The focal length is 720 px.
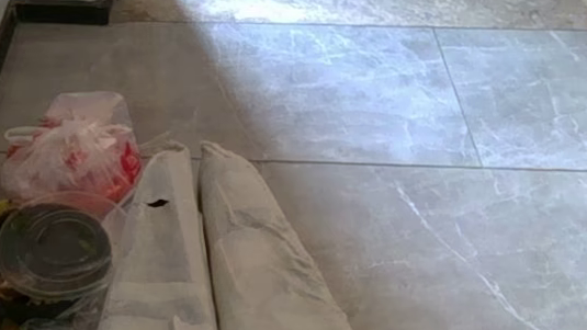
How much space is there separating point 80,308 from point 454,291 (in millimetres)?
479

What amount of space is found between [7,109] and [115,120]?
24.5cm

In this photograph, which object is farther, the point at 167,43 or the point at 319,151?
the point at 167,43

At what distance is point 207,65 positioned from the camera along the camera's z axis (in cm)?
127.5

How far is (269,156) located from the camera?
112.4cm

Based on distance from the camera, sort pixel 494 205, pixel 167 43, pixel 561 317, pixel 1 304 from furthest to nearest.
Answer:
pixel 167 43 > pixel 494 205 > pixel 561 317 > pixel 1 304

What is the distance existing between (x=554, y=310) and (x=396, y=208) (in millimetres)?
235

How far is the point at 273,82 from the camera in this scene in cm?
125.7

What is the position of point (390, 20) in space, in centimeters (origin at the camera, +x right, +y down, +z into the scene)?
(17.0, -26.9, 142.7)

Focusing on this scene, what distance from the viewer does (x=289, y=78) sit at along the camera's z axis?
126.6 centimetres

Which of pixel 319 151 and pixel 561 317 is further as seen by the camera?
pixel 319 151

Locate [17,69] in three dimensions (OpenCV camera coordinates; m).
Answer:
(-0.486, -0.172, 1.208)

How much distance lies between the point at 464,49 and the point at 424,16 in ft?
0.384

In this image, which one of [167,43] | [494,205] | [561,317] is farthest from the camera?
[167,43]

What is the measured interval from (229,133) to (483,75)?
1.516ft

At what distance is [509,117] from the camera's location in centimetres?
124.9

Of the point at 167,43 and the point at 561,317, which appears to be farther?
the point at 167,43

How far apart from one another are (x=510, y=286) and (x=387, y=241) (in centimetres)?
16.0

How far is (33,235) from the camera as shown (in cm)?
84.7

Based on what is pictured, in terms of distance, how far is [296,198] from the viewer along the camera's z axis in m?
1.063

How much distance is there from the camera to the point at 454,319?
94.1cm

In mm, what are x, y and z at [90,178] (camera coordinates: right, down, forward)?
(-269, 17, 925)

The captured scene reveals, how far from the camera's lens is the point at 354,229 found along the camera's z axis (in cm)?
103.2
